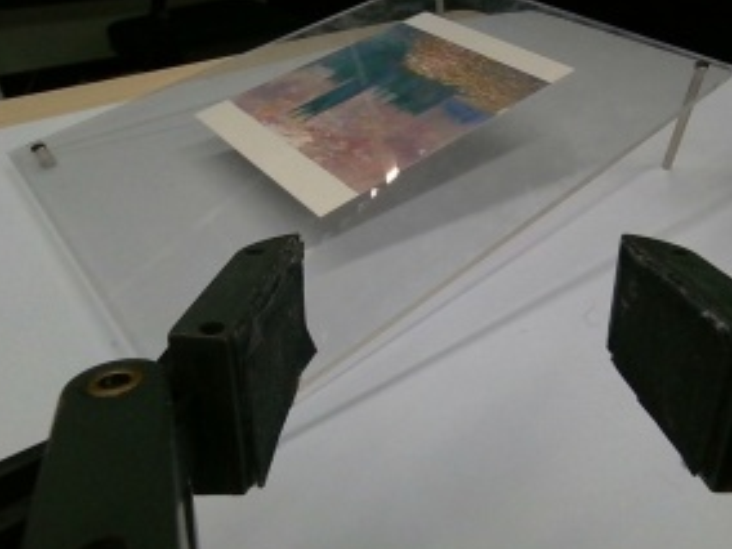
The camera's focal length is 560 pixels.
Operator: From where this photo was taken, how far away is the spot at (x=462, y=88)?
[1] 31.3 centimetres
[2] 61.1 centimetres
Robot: [1] 31.3 centimetres
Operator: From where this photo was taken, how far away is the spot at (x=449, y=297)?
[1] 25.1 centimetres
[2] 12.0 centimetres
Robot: [1] 25.1 centimetres
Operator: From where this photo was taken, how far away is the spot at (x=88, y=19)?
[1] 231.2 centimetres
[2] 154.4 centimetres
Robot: [2] 154.4 centimetres
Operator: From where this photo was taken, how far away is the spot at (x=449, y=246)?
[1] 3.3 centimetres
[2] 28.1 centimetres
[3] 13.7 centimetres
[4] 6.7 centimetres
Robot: [2] 28.1 centimetres
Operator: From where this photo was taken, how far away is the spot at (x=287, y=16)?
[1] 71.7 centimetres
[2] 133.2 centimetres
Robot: [2] 133.2 centimetres
